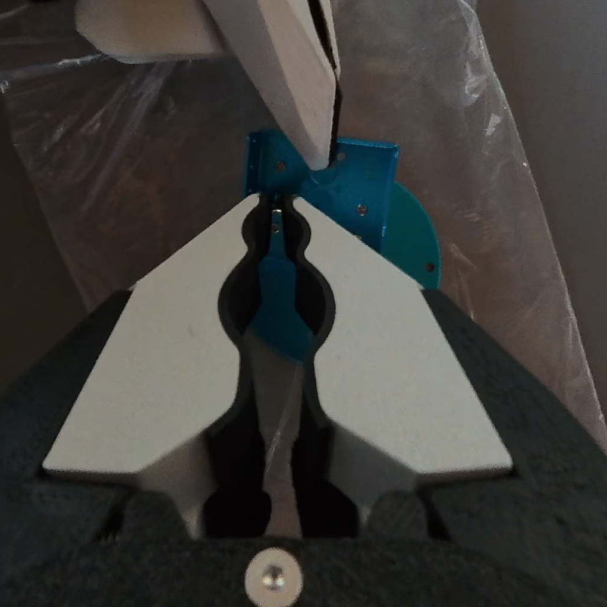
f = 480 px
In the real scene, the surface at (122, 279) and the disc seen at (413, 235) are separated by 114 mm, point to point.
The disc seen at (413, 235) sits 187 mm from the camera.
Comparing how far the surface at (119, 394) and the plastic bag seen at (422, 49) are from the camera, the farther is the plastic bag seen at (422, 49).
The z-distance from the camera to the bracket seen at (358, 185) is 143 mm.
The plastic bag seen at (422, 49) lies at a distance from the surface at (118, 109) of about 115 mm.
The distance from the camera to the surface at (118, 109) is 165 mm.
